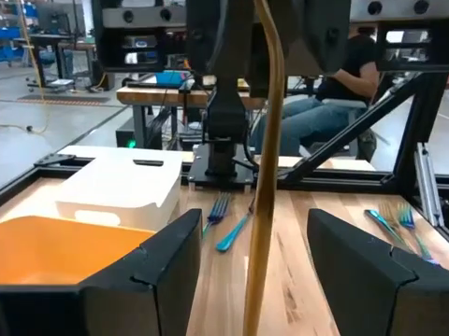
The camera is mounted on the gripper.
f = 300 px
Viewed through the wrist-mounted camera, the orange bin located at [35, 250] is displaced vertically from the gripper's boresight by 15.5 cm down.
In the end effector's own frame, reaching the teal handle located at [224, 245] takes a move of 2.1 cm to the left, 19.4 cm down and 27.4 cm forward.
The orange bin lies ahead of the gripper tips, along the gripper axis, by 20.4 cm.
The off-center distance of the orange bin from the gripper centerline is 24.2 cm to the left.
